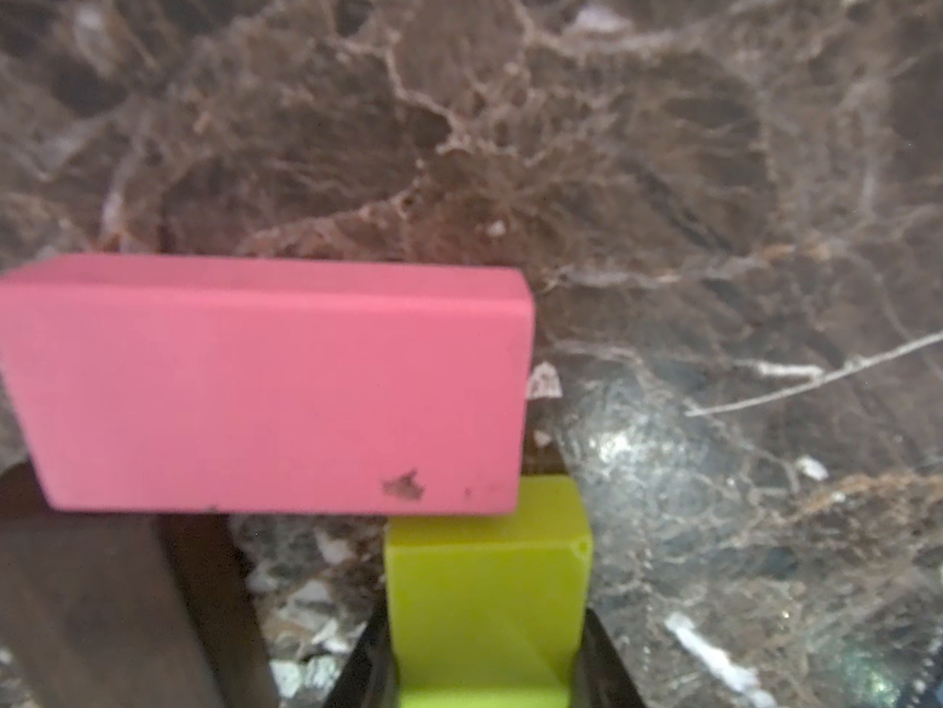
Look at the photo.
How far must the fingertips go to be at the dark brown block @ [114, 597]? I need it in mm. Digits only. 62
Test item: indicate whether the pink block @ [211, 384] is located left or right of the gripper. left
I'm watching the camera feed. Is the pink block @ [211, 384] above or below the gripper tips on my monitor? above
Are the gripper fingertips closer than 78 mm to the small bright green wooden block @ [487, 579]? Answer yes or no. yes
